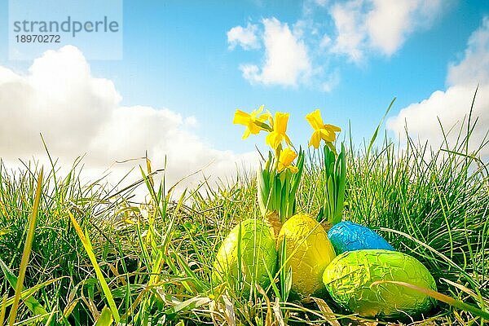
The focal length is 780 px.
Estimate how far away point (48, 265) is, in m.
0.833
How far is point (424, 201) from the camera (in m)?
0.952
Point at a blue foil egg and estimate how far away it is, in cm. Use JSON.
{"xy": [355, 238], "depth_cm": 80.4}
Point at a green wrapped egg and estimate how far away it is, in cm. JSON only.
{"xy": [382, 295], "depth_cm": 72.1}
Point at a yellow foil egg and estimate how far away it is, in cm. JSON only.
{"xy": [306, 253], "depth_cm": 76.5}
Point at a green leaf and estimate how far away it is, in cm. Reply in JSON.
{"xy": [95, 266], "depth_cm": 65.3}
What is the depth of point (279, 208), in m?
0.857
